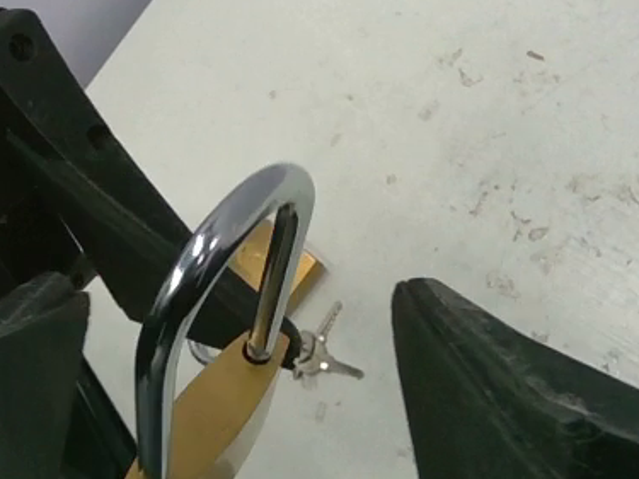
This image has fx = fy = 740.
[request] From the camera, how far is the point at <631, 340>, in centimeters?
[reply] 35.5 cm.
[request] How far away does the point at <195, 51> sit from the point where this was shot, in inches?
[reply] 24.5 in.
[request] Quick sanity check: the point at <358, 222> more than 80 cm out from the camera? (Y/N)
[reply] N.
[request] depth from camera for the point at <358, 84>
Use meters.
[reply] 0.505 m.
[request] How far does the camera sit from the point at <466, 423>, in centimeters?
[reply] 10.4 cm.
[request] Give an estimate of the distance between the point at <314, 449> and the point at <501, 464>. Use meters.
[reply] 0.342 m.
